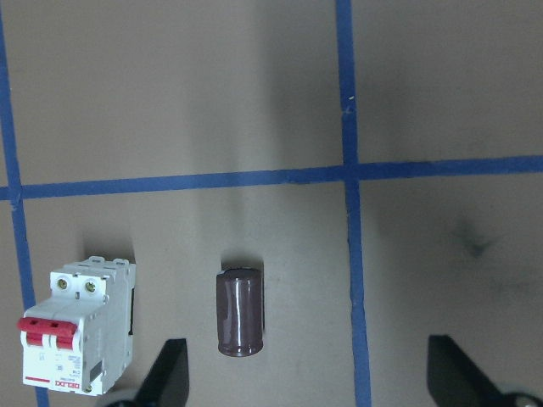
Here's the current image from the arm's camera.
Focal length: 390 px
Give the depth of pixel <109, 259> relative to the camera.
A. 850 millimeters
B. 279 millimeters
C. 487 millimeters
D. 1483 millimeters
B
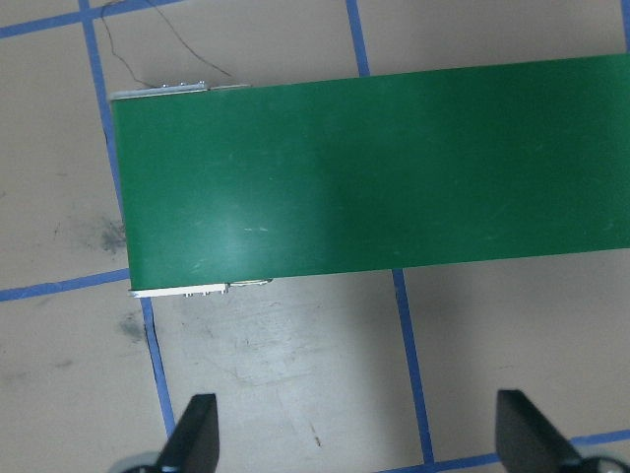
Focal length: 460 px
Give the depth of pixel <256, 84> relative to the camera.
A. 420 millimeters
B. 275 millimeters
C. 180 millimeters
A
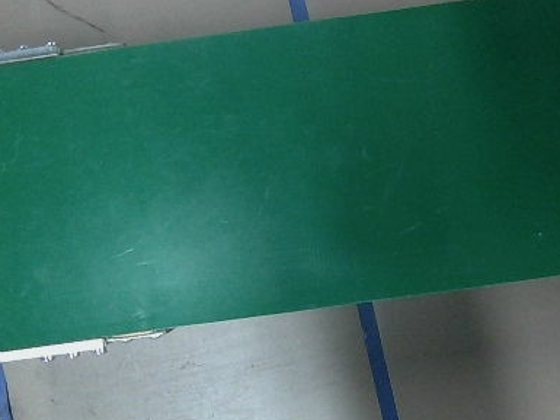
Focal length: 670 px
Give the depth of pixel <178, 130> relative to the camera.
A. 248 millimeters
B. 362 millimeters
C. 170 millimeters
B
